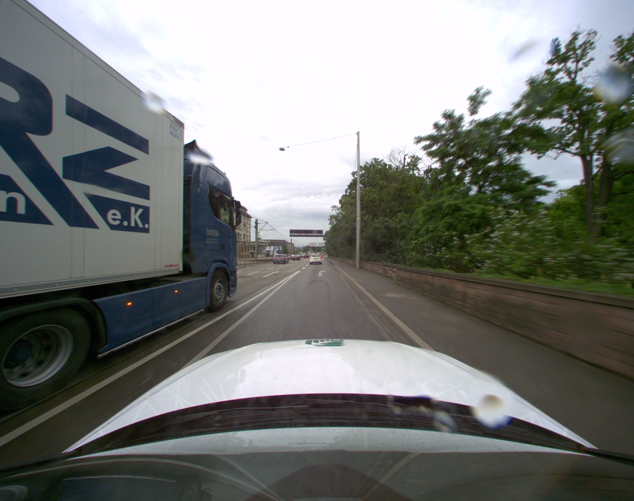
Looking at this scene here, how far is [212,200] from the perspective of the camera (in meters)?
6.65

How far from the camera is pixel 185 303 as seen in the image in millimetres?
4861

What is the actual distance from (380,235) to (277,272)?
8.35m

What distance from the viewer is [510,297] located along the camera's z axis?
4.22 metres

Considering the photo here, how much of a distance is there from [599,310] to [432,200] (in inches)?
310

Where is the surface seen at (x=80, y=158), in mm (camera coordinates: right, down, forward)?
(-2851, -1062, 2806)

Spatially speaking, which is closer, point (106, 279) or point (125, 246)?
point (106, 279)

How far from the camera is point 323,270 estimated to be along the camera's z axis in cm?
1883

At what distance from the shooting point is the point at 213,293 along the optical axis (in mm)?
6003

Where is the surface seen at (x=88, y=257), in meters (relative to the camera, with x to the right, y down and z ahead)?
(-2.86, 0.10, 2.91)

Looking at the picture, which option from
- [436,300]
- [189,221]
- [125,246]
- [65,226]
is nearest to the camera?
[65,226]

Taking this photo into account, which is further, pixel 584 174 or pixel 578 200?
pixel 578 200

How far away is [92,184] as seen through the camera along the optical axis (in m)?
2.93

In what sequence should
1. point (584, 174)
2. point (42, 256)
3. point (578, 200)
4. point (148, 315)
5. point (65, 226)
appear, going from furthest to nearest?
point (578, 200) > point (584, 174) > point (148, 315) > point (65, 226) > point (42, 256)

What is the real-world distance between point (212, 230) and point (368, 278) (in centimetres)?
845

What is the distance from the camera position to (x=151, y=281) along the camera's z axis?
3649mm

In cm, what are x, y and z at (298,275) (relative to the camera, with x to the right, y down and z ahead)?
(-145, 166, 1521)

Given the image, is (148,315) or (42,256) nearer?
(42,256)

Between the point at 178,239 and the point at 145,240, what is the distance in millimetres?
938

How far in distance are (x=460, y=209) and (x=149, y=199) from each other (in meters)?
9.72

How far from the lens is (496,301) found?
455cm

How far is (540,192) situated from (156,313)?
13235 mm

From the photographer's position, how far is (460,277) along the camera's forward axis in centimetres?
571
